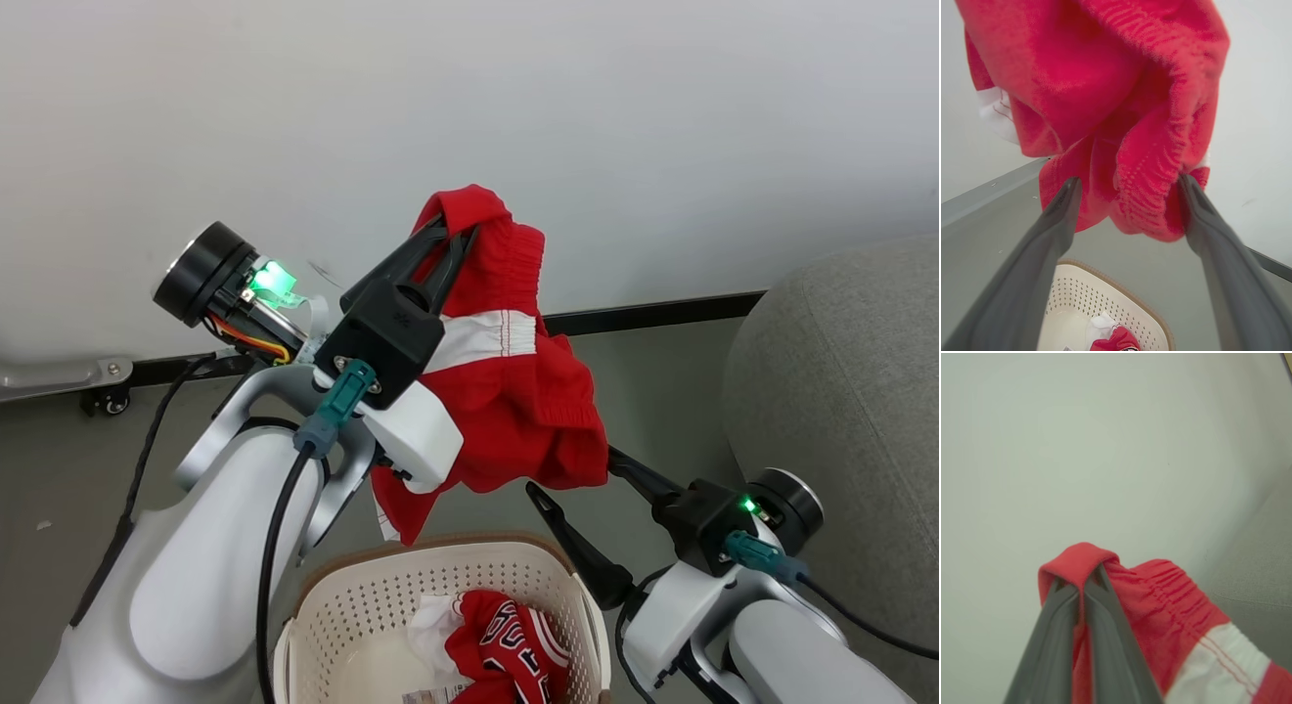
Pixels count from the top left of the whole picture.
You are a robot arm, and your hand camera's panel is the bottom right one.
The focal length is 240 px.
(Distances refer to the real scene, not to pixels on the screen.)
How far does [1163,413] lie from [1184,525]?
442 mm

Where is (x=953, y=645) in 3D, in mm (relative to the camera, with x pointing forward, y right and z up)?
(511, -397, -288)

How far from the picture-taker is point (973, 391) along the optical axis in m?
0.580

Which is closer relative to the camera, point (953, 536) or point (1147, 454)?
point (953, 536)

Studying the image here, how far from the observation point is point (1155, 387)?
0.937 m

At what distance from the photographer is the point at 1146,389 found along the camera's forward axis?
0.912 meters

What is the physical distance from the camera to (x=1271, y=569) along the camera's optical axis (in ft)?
1.841

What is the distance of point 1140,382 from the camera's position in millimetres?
899

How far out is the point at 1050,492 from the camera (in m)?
0.681

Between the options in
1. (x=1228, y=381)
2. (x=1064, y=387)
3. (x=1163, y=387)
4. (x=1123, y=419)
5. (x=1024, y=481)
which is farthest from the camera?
(x=1228, y=381)

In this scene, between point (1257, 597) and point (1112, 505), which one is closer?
point (1257, 597)

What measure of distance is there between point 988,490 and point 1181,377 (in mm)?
902

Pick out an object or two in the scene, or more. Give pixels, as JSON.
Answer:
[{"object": "red shorts", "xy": [1163, 601]}]

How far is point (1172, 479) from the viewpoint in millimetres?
957

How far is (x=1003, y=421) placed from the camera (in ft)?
2.030

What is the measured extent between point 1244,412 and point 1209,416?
0.949 ft

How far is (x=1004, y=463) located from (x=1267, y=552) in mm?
710

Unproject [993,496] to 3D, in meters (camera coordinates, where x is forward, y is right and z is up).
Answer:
(0.594, -0.324, 0.086)
